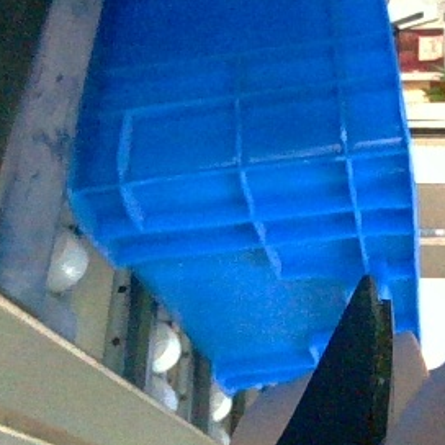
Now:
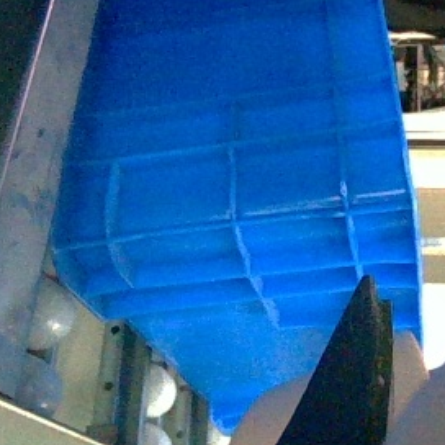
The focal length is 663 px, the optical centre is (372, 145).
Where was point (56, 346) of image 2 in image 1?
[71, 289]
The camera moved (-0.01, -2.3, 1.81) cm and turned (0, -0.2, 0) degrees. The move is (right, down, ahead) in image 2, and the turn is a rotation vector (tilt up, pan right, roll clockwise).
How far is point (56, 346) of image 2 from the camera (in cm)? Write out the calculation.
Same point in image 1: (71, 289)
Lens distortion: small
Without the rotation = (71, 289) rotated by (0, 0.2, 0) degrees = (74, 289)
Disparity in y = 289 - 346 = -57 px
Pixels from centre = 289 - 145 = 144 px
Depth = (focal length * move down - pixels from centre * move ahead) / disparity = (663 * (-2.3) - 144 * 1.81) / (-57) = (-1524.9 - 260.64) / (-57) = -1785.54 / (-57) = 31.3 cm
